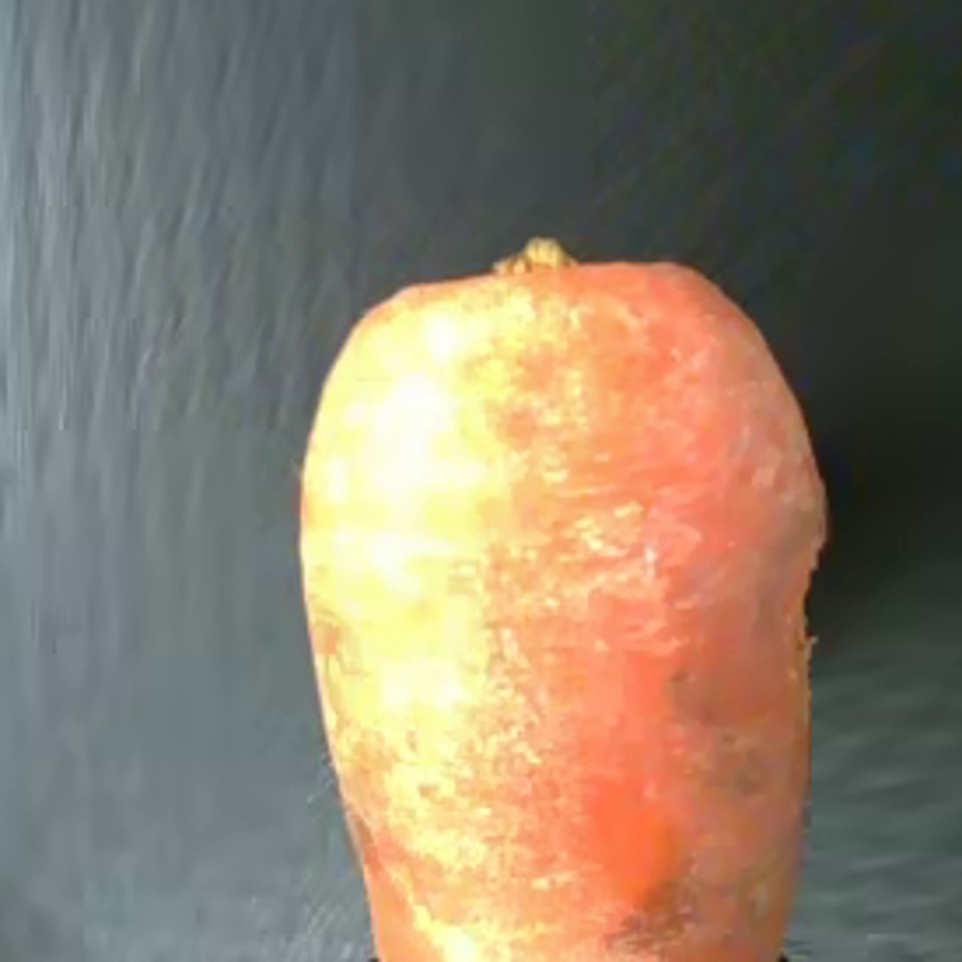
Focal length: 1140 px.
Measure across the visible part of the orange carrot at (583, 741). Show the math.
Actual size ≈ 3.1 cm
Endpoints: (330, 741), (806, 741)
Size in pixels = 806 - 330 = 476 px
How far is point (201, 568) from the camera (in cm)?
12.0
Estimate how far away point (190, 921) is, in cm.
12.8
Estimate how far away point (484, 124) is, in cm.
11.0
